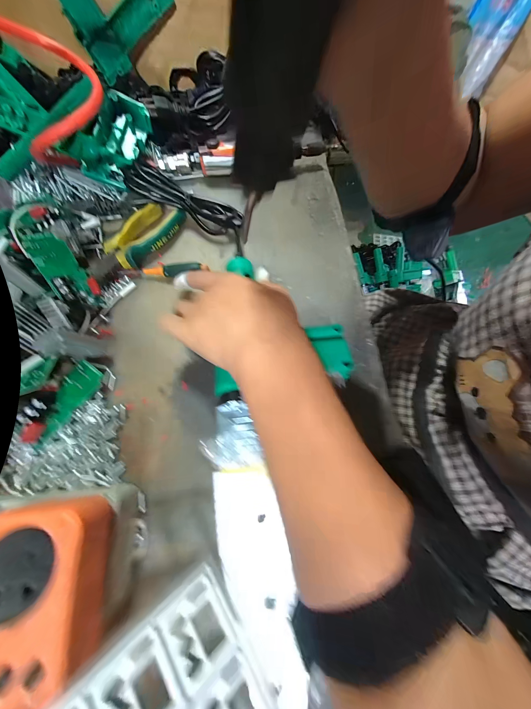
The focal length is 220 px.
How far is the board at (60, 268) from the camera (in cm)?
23.2
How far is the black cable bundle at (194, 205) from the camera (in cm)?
29.3
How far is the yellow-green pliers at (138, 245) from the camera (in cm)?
28.4
